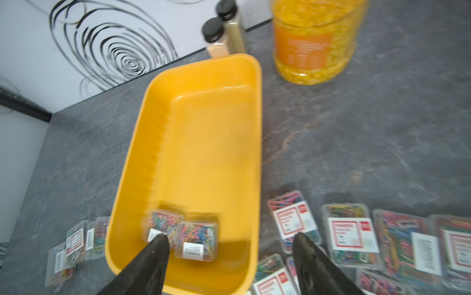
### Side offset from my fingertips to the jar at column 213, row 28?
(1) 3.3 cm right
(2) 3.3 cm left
2

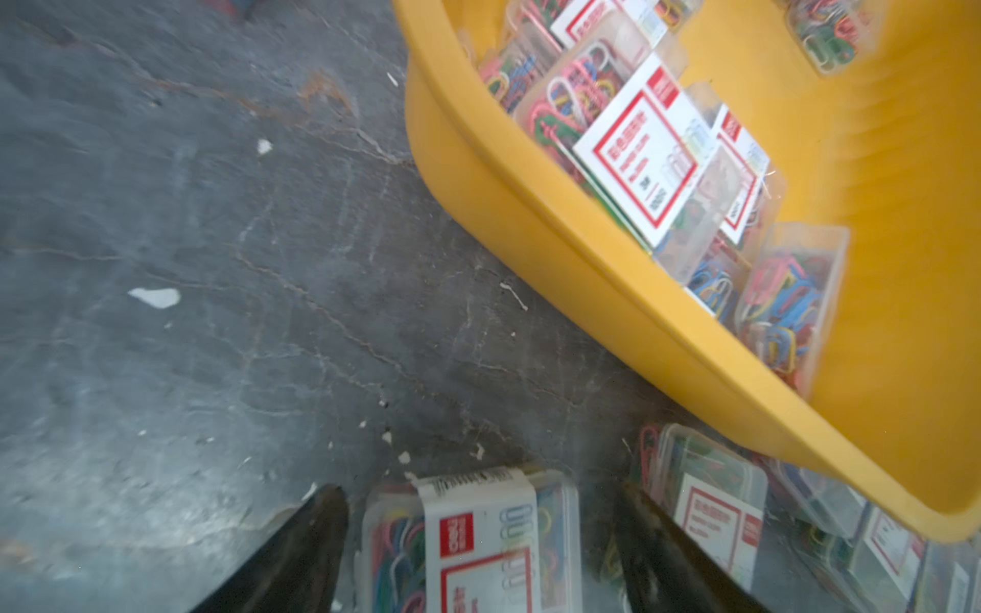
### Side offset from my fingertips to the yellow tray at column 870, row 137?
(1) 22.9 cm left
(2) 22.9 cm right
2

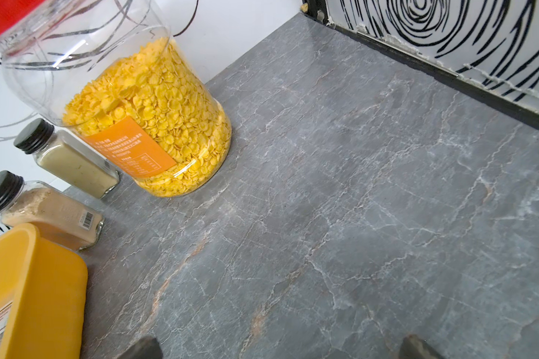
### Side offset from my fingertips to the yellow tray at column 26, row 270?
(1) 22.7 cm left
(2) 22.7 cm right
1

